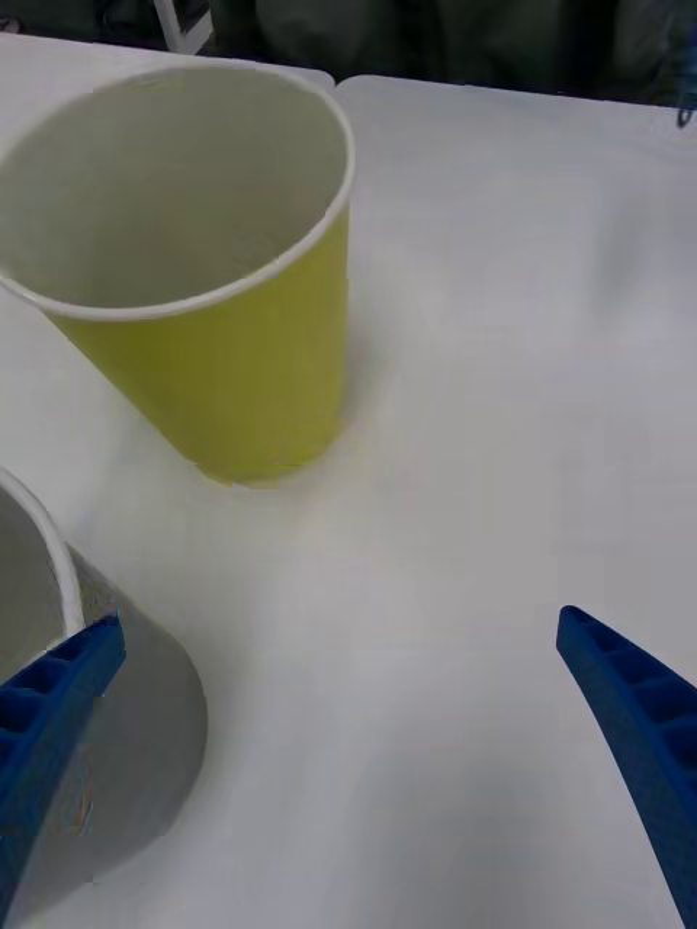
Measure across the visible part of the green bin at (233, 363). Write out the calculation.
Real size ~ 23.6 cm
Edge pixels: (165, 437), (181, 68)
Size in pixels = sqrt((181 - 165)**2 + (437 - 68)**2) = 369 px
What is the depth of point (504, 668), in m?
0.38
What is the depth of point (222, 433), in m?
0.38
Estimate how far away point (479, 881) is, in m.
0.33
